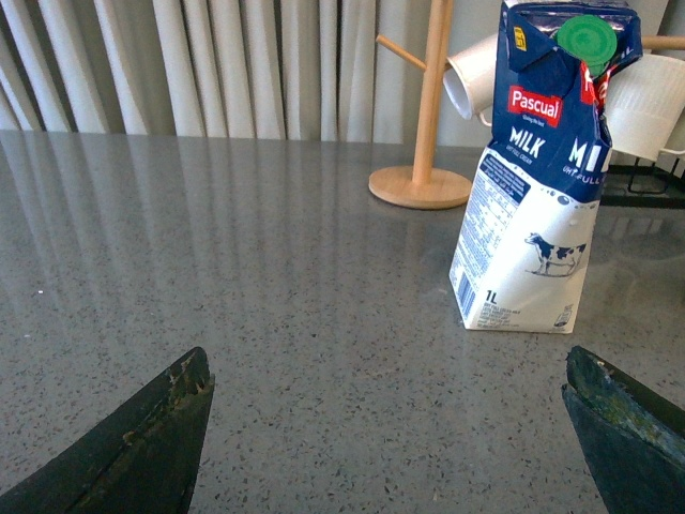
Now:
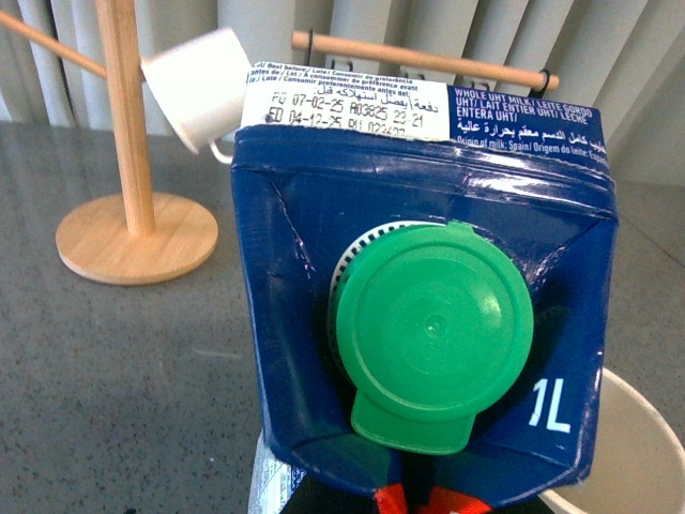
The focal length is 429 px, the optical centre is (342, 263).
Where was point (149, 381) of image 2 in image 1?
hidden
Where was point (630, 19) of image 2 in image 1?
out of view
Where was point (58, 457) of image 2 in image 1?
[434, 270]
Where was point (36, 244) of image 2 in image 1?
[356, 192]
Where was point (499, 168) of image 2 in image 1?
out of view
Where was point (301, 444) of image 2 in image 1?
on the gripper
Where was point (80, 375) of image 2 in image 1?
[423, 242]
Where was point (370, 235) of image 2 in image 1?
out of view
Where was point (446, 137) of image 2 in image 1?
out of view
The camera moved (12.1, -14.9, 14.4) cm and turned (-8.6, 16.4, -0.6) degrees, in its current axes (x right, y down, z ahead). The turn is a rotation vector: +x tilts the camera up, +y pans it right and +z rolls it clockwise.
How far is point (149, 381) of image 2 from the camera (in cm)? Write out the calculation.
In image 1: hidden, so can't triangulate
Depth ≈ 26.5 cm
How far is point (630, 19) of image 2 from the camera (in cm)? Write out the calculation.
In image 1: out of view, so can't triangulate
Depth ≈ 53.7 cm
